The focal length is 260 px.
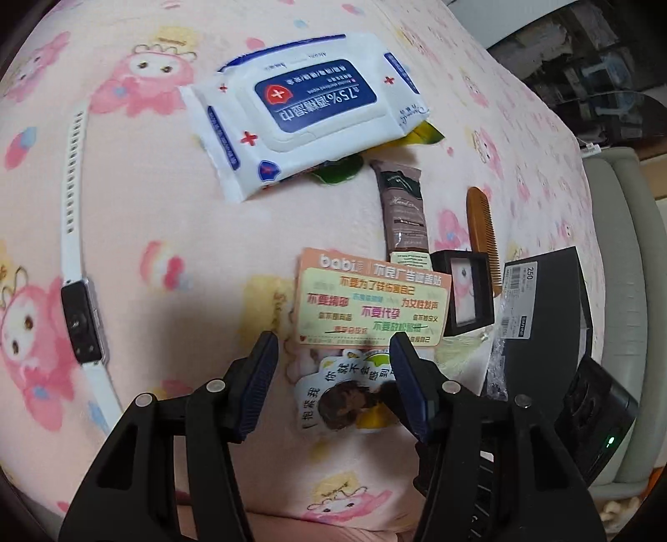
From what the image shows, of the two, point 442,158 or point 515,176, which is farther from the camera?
point 515,176

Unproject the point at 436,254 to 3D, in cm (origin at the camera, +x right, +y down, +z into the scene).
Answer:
(8.2, -1.4, 18.9)

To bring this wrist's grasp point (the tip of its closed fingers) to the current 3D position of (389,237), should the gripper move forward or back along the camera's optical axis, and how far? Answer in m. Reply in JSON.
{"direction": "forward", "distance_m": 0.046}

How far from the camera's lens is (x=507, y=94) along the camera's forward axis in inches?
19.85

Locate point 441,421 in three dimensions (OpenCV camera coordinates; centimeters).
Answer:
(3.3, 4.5, 6.2)

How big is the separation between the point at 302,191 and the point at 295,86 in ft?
0.225

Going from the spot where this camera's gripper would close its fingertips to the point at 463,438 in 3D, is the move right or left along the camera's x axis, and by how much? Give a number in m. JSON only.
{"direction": "right", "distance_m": 0.035}

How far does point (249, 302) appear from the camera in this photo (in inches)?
4.97

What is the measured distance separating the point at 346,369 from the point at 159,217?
0.436 ft

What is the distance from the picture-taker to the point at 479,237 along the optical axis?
0.744ft

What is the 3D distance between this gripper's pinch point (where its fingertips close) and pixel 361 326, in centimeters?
2.4

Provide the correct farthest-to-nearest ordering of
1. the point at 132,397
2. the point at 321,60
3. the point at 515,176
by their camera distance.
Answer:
1. the point at 515,176
2. the point at 321,60
3. the point at 132,397

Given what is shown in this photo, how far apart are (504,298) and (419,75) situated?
29.4 centimetres

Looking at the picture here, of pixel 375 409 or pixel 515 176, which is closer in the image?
pixel 375 409

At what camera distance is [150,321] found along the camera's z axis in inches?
3.87

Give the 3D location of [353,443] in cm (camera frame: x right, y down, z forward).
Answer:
(1.6, 12.2, 15.1)

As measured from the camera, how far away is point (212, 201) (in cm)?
12.0

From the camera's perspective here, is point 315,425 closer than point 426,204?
Yes

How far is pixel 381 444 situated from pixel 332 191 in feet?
0.619

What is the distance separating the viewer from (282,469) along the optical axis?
0.410ft

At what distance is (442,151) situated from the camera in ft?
0.752

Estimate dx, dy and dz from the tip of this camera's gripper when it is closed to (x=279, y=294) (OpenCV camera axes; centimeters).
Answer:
(-2.7, -2.3, 0.5)

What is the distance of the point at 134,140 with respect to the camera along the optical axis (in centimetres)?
9.5

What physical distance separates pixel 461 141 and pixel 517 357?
255mm

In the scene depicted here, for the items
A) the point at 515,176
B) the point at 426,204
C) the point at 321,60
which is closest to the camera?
the point at 321,60

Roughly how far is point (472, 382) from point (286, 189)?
241 millimetres

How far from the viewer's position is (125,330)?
0.091 meters
